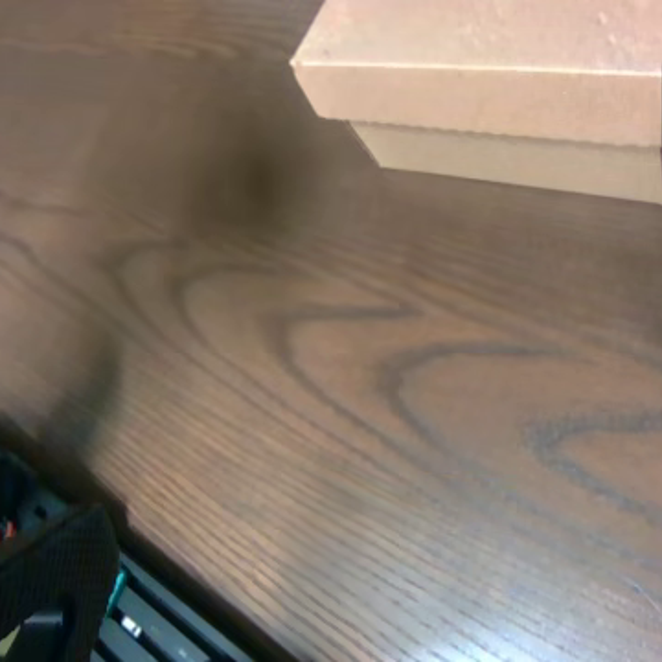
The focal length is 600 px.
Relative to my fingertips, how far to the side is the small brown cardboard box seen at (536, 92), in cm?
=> Right 6.2 centimeters
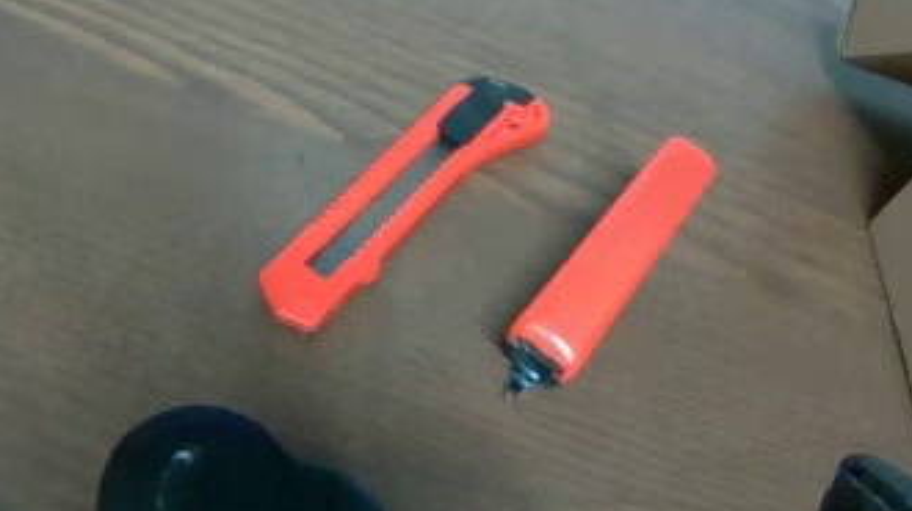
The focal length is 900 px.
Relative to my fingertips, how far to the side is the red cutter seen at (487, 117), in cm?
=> Right 3.2 centimeters
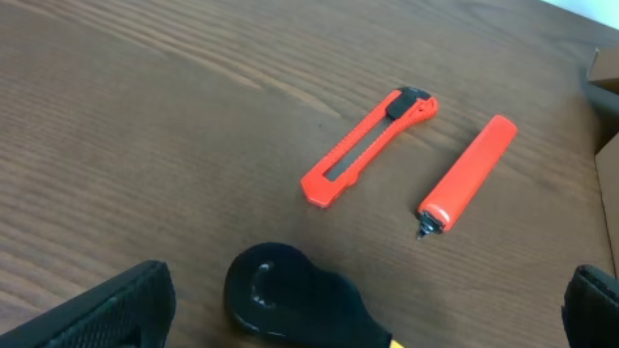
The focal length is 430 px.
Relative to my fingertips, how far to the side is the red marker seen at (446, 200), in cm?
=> Right 4.8 centimeters
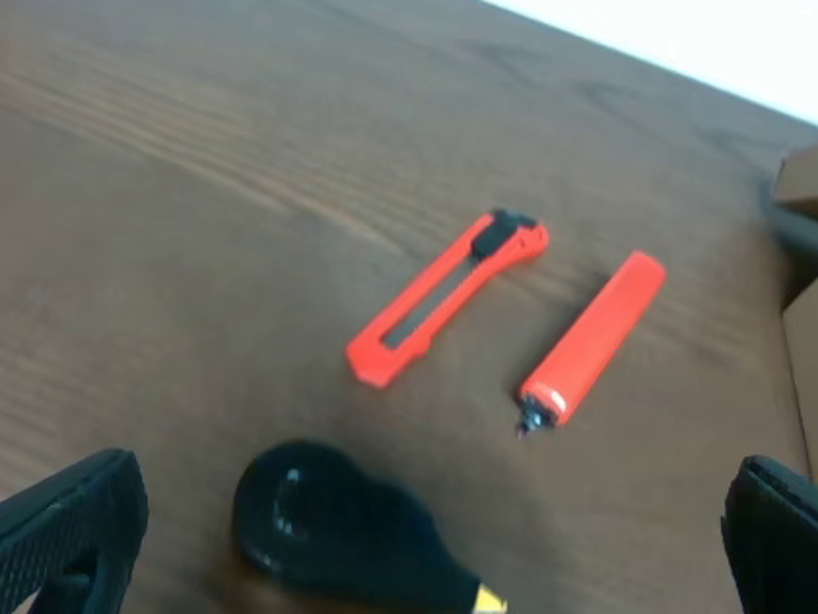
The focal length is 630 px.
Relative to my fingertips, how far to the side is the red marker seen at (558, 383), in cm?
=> Right 5.1 centimeters
